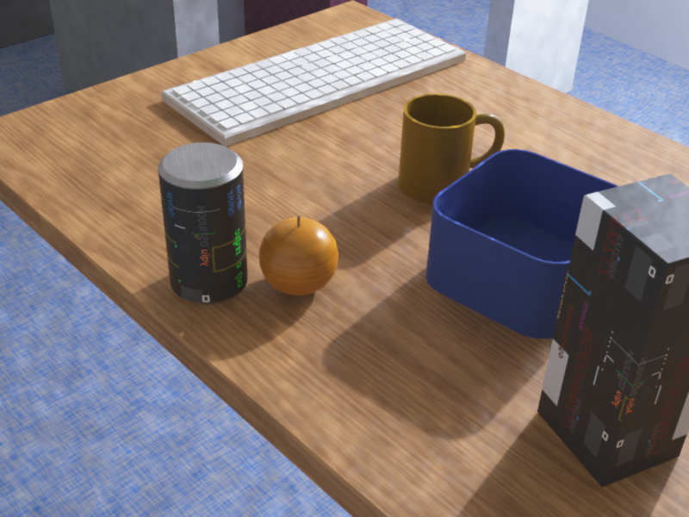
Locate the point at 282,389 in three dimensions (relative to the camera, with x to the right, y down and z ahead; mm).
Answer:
(-47, 99, 707)

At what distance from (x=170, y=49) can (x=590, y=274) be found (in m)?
2.016

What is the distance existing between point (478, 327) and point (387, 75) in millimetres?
436

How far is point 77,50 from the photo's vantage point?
9.337 feet

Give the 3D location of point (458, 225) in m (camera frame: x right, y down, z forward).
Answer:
(0.092, -0.027, 0.754)

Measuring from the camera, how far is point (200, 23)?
7.937 feet

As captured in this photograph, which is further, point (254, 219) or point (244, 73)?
point (244, 73)

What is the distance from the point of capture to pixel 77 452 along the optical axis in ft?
5.920

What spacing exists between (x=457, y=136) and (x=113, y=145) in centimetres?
36.8

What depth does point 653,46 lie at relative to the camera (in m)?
3.319

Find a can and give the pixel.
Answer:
[204,221]

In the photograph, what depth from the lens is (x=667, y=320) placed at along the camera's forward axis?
55.7 centimetres

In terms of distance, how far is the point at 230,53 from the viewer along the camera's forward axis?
1.173 meters

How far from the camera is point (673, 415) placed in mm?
626

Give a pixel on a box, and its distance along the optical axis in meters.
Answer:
[623, 332], 0.576 meters

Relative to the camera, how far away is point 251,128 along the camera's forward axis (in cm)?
99.9

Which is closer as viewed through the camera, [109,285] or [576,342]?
[576,342]

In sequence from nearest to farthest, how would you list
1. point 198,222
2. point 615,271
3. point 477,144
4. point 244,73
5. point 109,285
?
point 615,271 < point 198,222 < point 109,285 < point 477,144 < point 244,73

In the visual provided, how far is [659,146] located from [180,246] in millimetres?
557
